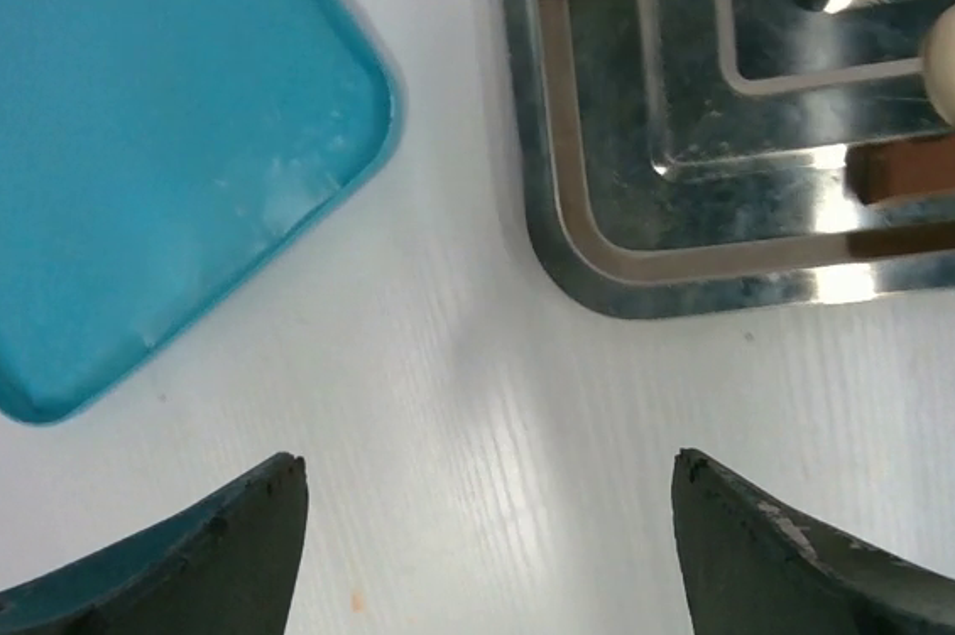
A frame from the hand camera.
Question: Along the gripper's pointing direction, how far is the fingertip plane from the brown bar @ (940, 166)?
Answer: Around 0.089 meters

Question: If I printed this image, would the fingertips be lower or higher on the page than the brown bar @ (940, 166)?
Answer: Lower

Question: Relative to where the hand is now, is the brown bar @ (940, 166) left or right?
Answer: Right

